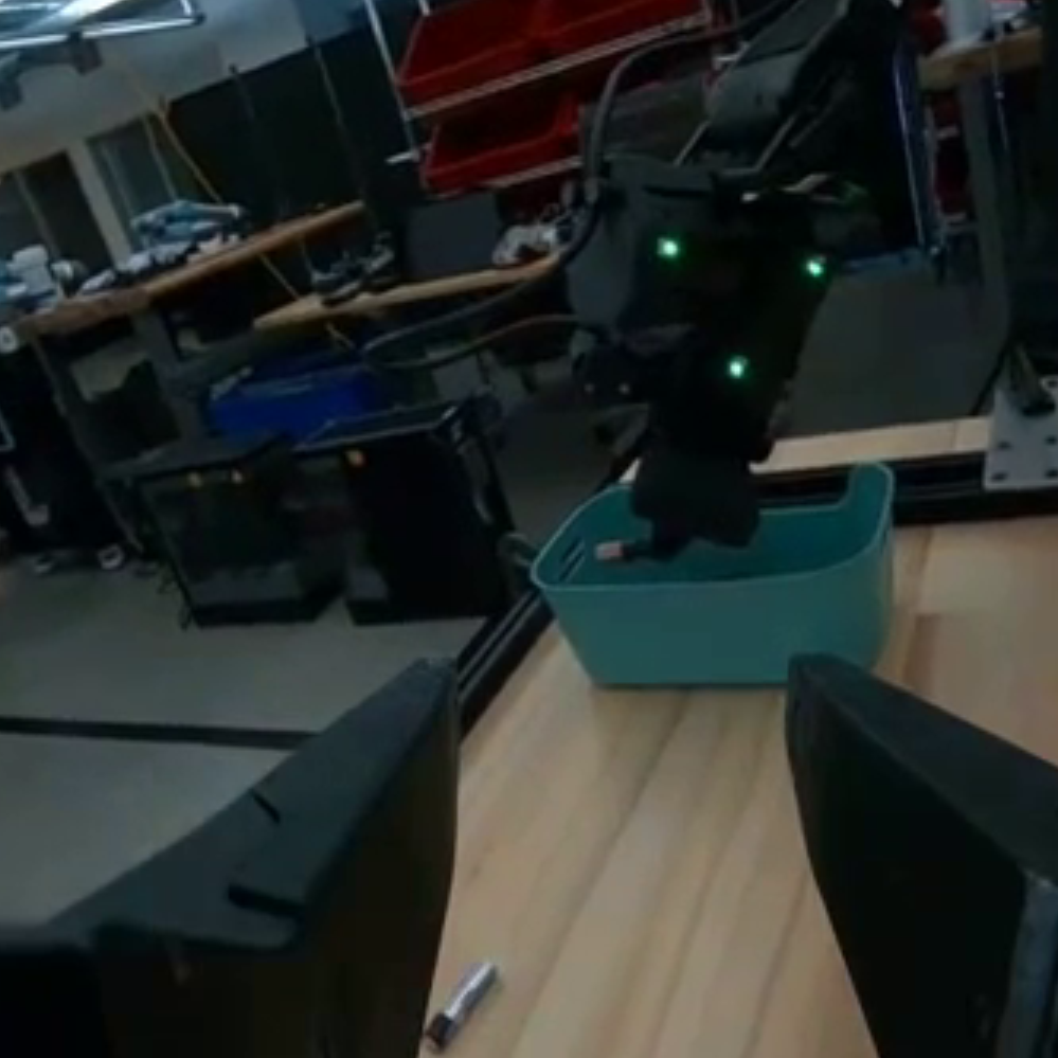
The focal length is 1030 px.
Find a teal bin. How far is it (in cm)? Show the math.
Location: (703, 617)
Edge pixels: (546, 602), (891, 568)
Size in pixels = √((891 − 546)² + (602 − 568)²) = 347 px
True size ≈ 19.0 cm
Distance = focal length × true size / size in pixels = 1030 × 19.0 / 347 = 56.4 cm
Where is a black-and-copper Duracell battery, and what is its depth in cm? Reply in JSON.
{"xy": [468, 996], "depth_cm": 43.4}
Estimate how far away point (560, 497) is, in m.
3.111
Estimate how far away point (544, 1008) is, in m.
0.423
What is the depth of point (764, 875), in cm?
45.5
